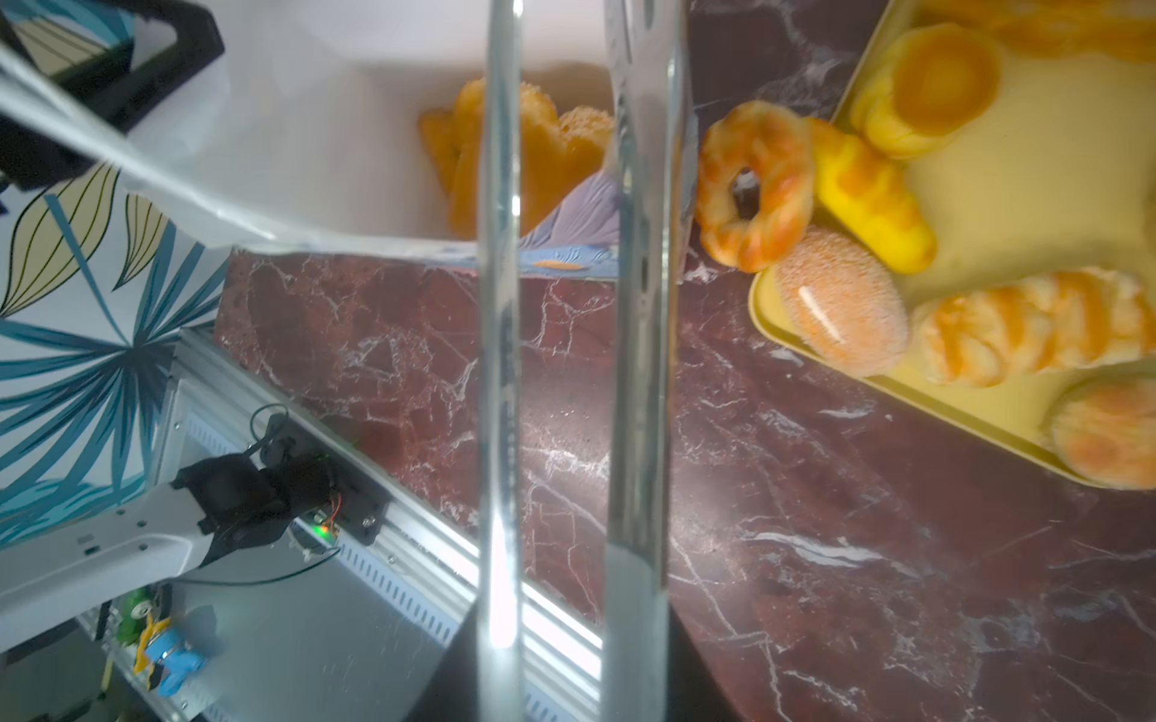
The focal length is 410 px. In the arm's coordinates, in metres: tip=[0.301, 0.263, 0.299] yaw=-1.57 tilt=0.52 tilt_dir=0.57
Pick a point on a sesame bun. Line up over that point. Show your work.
Sesame bun: pixel (837, 289)
Spot straight below the gripper: (664, 407)
Offset right in the image ≈ 0.117 m
Offset up in the image ≈ 0.088 m
Image right, in the arm's axes = (cos(yaw), sin(yaw)) = (cos(-1.57), sin(-1.57)) = (0.001, -1.000)
Image up, in the arm's axes = (-sin(yaw), cos(yaw)) = (1.000, 0.001)
Move = offset right * image right + offset up * image up = 0.117 * (0.001, -1.000) + 0.088 * (1.000, 0.001) = (0.088, -0.117) m
New position = tip + move = (0.301, 0.263) + (0.088, -0.117) = (0.389, 0.146) m
Length of the move = sqrt(0.088^2 + (-0.117)^2) = 0.146 m
Lined up before moving (within 0.02 m)? 0.146 >= 0.02, so no
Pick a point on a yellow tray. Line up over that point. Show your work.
Yellow tray: pixel (1033, 194)
Spot straight below the gripper: (664, 407)
Offset right in the image ≈ 0.243 m
Offset up in the image ≈ 0.149 m
Image right, in the arm's axes = (cos(yaw), sin(yaw)) = (cos(-1.57), sin(-1.57)) = (0.001, -1.000)
Image up, in the arm's axes = (-sin(yaw), cos(yaw)) = (1.000, 0.001)
Move = offset right * image right + offset up * image up = 0.243 * (0.001, -1.000) + 0.149 * (1.000, 0.001) = (0.149, -0.243) m
New position = tip + move = (0.301, 0.263) + (0.149, -0.243) = (0.450, 0.020) m
Length of the move = sqrt(0.149^2 + (-0.243)^2) = 0.285 m
Lined up before moving (within 0.02 m)? 0.285 >= 0.02, so no
